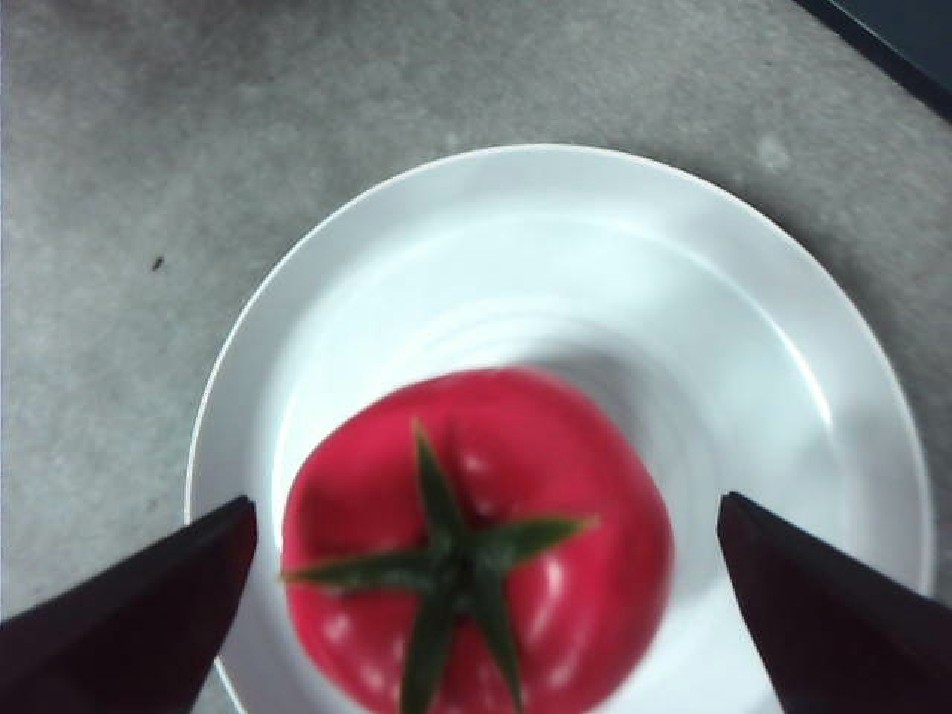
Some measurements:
Distance from the claw tips to the tomato @ (476,540) is estimated at 0.7 cm.
